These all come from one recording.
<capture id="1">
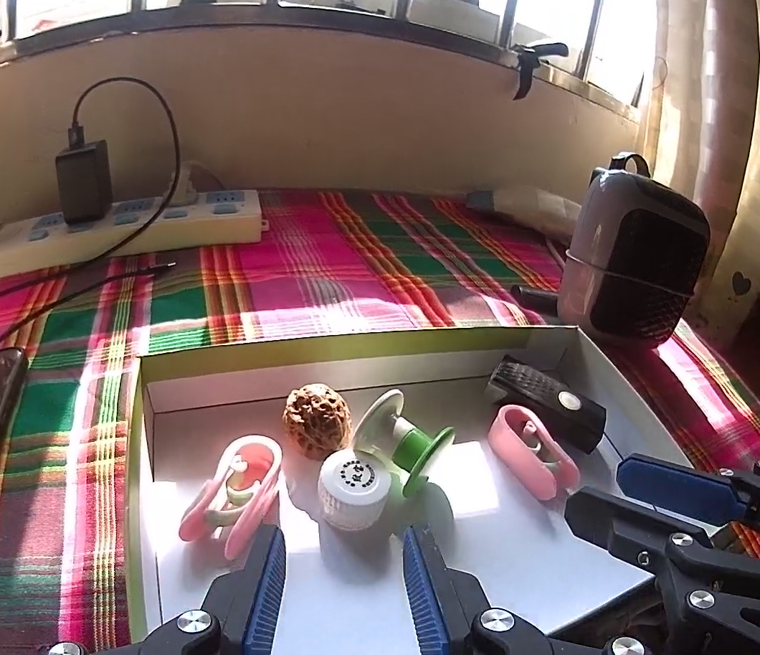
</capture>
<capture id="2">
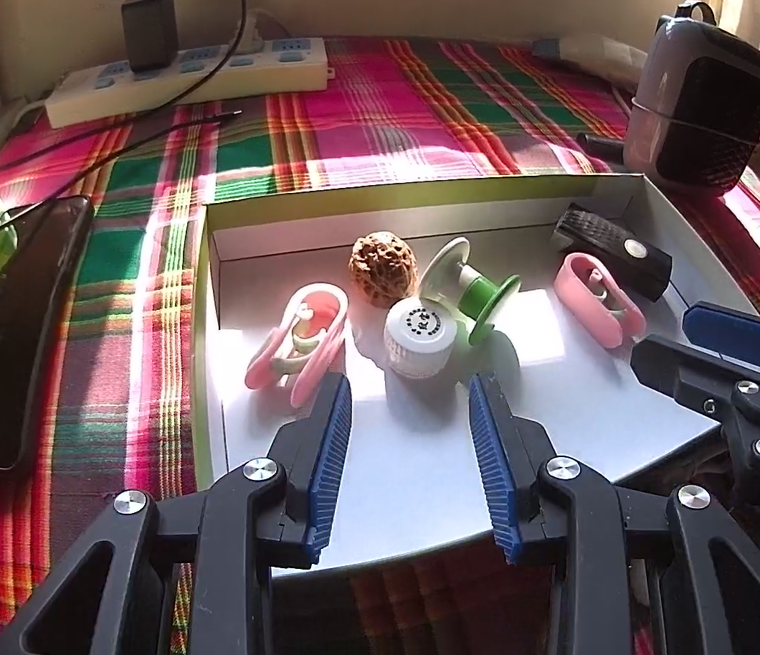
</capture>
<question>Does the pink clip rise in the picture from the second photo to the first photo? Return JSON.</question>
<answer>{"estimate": "no"}</answer>
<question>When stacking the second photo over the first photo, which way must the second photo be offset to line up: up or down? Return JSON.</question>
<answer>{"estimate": "down"}</answer>
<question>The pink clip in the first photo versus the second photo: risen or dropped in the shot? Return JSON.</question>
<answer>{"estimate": "dropped"}</answer>
